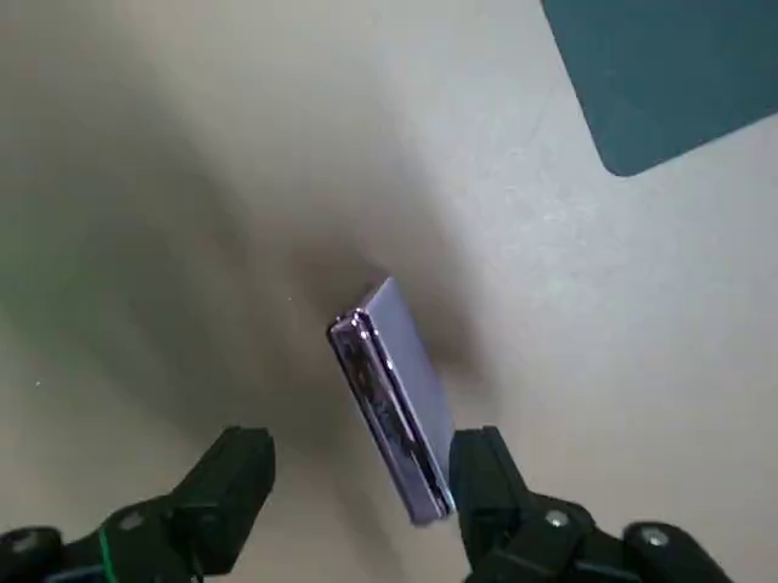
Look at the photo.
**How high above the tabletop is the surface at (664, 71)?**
It's 0.0 cm up.

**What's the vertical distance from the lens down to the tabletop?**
The camera is at 22.4 cm.

